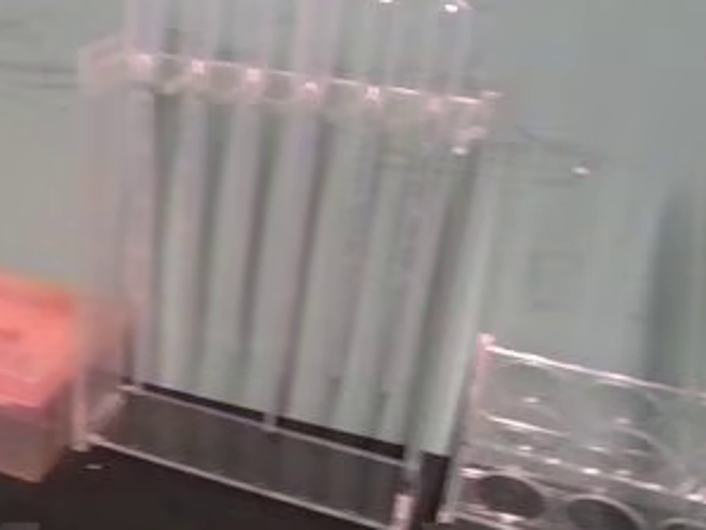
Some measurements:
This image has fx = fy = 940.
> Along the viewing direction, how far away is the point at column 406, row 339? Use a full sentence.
The camera sees the point at column 406, row 339 at a depth of 43.5 centimeters.
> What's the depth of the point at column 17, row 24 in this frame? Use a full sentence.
From where the picture was taken, the point at column 17, row 24 is about 41.7 centimeters away.
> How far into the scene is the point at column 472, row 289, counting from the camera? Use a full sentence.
The distance from the camera to the point at column 472, row 289 is 42.1 centimeters.
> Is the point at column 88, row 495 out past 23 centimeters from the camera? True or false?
true
